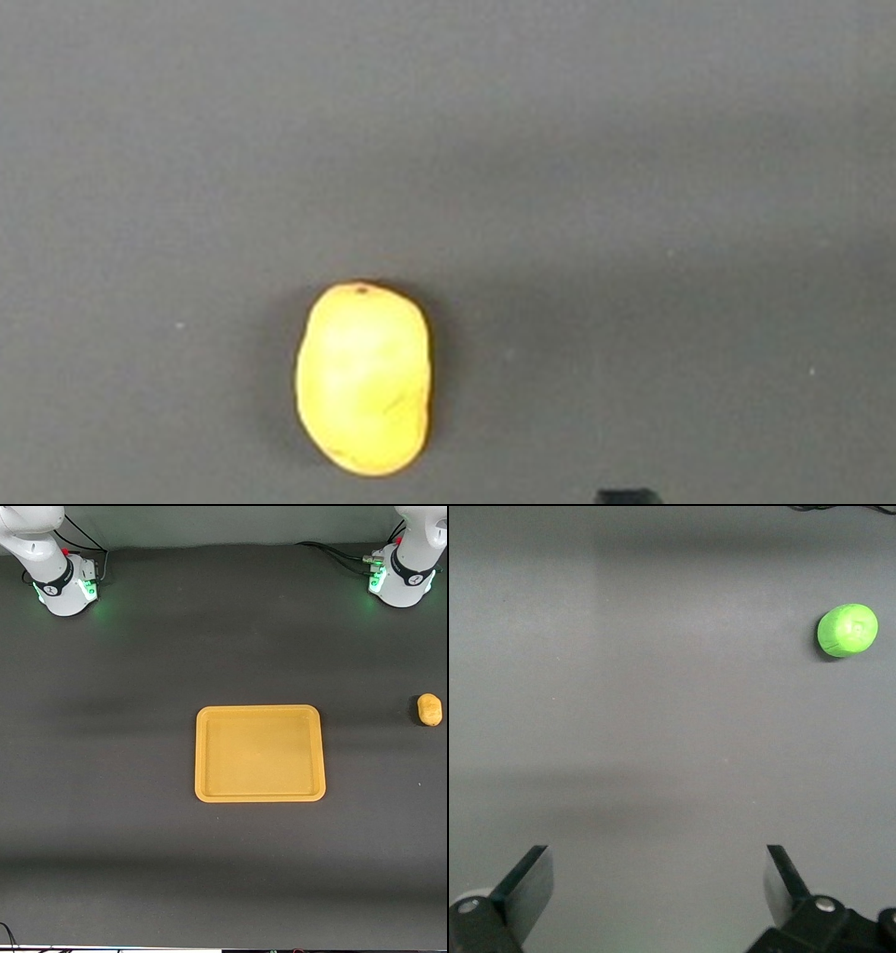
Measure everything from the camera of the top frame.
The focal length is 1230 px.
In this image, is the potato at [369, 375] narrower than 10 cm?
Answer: yep
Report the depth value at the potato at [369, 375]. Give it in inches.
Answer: approximately 21 in
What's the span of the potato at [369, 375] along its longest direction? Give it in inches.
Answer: approximately 3 in
